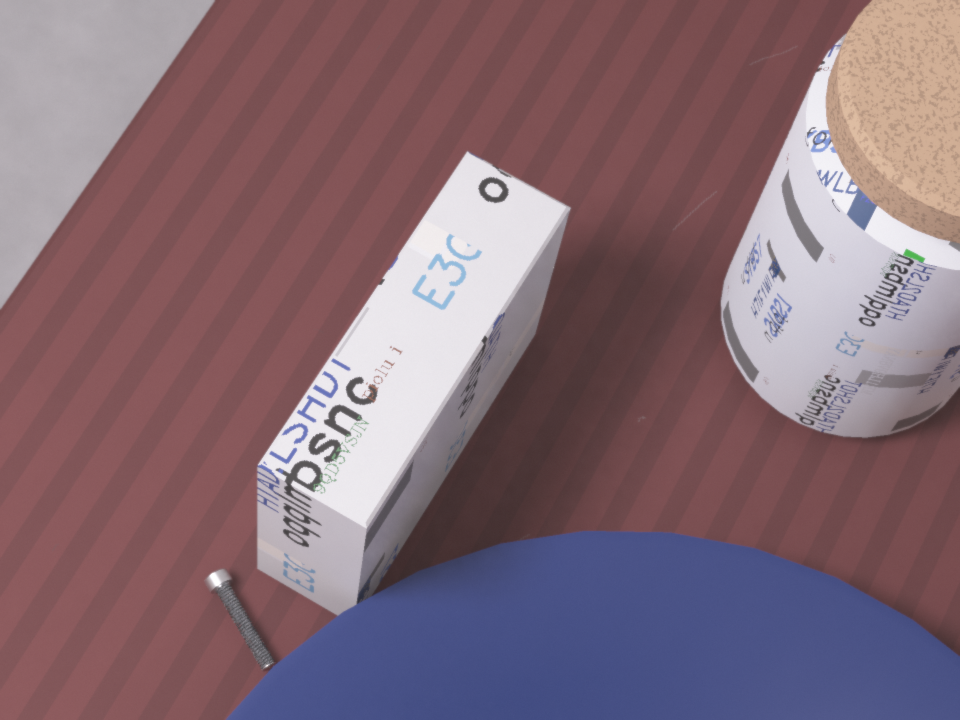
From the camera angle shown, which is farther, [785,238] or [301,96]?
[301,96]

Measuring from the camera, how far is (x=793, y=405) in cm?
56.0

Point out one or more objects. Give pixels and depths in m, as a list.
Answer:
- box (407,386): 0.487 m

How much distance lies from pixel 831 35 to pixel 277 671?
24.3 centimetres

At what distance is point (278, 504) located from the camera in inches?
19.39

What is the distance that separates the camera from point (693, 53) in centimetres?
61.4

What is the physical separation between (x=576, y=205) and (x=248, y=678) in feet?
0.507

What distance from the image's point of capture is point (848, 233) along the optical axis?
0.483 m

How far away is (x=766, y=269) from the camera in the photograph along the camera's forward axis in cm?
53.0

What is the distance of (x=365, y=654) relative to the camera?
20.43 inches

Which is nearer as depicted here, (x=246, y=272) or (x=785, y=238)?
(x=785, y=238)

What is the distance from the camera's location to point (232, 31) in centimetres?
60.3

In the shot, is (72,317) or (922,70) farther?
(72,317)

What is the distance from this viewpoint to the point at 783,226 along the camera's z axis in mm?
512

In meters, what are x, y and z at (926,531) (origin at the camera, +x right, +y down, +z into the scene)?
(0.113, 0.043, 0.564)

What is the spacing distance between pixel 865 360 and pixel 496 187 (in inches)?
3.81

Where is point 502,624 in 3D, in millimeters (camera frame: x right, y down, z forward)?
(5, 63, 527)

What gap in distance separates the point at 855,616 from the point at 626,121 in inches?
6.04
